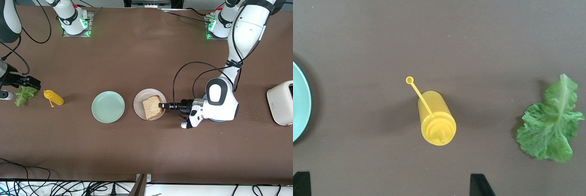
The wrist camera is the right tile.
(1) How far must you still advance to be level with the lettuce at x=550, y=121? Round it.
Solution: 0.32 metres
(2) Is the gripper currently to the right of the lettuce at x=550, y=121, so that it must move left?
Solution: nope
